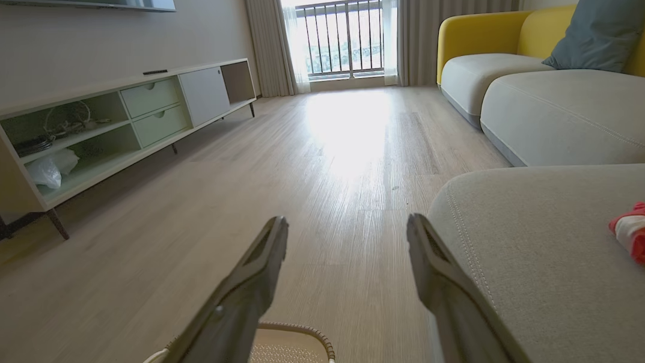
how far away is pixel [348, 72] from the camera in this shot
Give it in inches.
About 139.0 in.
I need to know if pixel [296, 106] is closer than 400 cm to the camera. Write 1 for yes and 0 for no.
1
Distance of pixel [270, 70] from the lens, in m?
About 3.486 m.
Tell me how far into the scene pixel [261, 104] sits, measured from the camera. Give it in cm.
About 322.3 cm.
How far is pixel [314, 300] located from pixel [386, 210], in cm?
About 44.2 cm.
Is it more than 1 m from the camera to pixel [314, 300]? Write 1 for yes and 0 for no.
0
